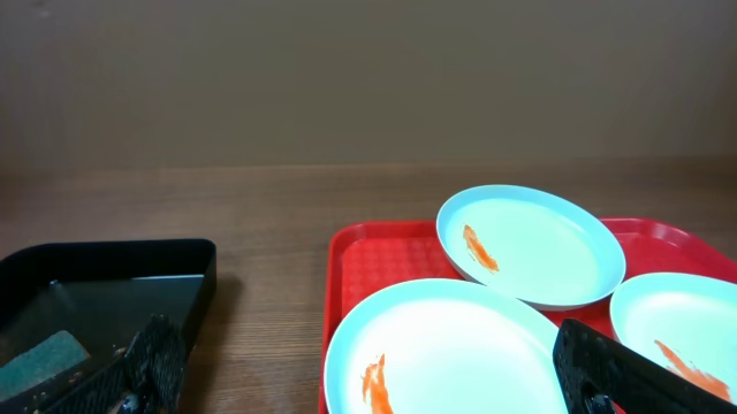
| nearest to cam (the back plate at pixel column 530, row 244|the surface at column 91, row 327) | surface at column 91, row 327 |
| measured depth of the surface at column 499, row 357 (cm) | 28.8 |
| measured distance the back plate at pixel column 530, row 244 to the surface at column 209, row 323 (cm) | 33.4 |
| the surface at column 493, row 391 depth (cm) | 26.4 |
| the surface at column 209, row 323 or the surface at column 632, row 361 farther away | surface at column 209, row 323 |
| depth at the surface at column 359, row 127 (cm) | 60.3 |
| direct distance the surface at column 632, row 361–the surface at column 499, row 357 (cm) | 24.1 |
| viewer distance to the surface at column 349, row 28 (cm) | 52.7 |
